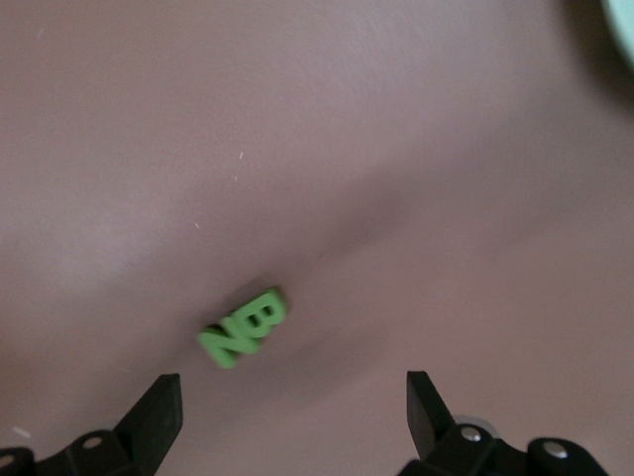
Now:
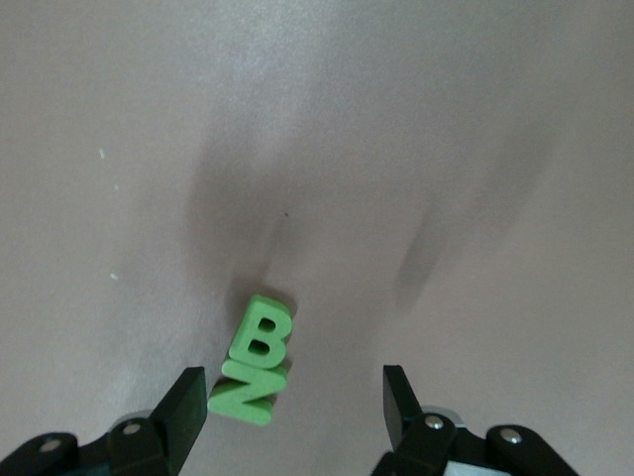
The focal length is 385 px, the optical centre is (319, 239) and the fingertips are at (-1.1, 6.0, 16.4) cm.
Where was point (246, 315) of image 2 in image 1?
[256, 298]
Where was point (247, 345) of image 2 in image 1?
[246, 316]
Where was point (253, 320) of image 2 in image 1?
[259, 303]
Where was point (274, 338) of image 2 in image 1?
[266, 322]
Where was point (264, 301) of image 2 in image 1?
[274, 295]
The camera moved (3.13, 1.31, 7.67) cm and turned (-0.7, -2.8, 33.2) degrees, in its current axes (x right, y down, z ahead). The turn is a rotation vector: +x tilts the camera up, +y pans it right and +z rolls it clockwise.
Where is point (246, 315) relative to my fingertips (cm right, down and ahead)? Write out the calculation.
In image 1: (256, 298)
Lens distortion: small
Without the rotation = (256, 298) rotated by (0.7, 2.8, -33.2) degrees = (315, 313)
Shift in x = 315 - 246 = 69 px
Pixels from centre = 315 - 319 = -4 px
Depth = (focal length * move right - pixels from centre * move ahead) / shift = (385 * 3.13 - (-4) * 7.67) / 69 = (1205.05 - (-30.68)) / 69 = 1235.73 / 69 = 17.9 cm
Right of the camera = (x - centre x) * depth / focal length = (246 - 319) * 17.9 / 385 = -3.4 cm
Down from the camera = (y - centre y) * depth / focal length = (315 - 239) * 17.9 / 385 = 3.5 cm
From the fingertips = (right, down, depth) - fingertips = (-3.4, 3.5, 17.9) - (-1.1, 6.0, 16.4) = (-2.3, -2.5, 1.5) cm
Would closing now pinch that exact spot? no
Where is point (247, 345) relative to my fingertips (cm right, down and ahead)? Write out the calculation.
In image 1: (246, 316)
Lens distortion: small
Without the rotation = (246, 316) rotated by (0.7, 2.8, -33.2) degrees = (317, 333)
Shift in x = 317 - 247 = 70 px
Pixels from centre = 317 - 319 = -2 px
Depth = (focal length * move right - pixels from centre * move ahead) / shift = (385 * 3.13 - (-2) * 7.67) / 70 = (1205.05 - (-15.34)) / 70 = 1220.39 / 70 = 17.4 cm
Right of the camera = (x - centre x) * depth / focal length = (247 - 319) * 17.4 / 385 = -3.3 cm
Down from the camera = (y - centre y) * depth / focal length = (345 - 239) * 17.4 / 385 = 4.8 cm
From the fingertips = (right, down, depth) - fingertips = (-3.3, 4.8, 17.4) - (-1.1, 6.0, 16.4) = (-2.2, -1.2, 1.0) cm
Would closing now pinch that exact spot? maybe
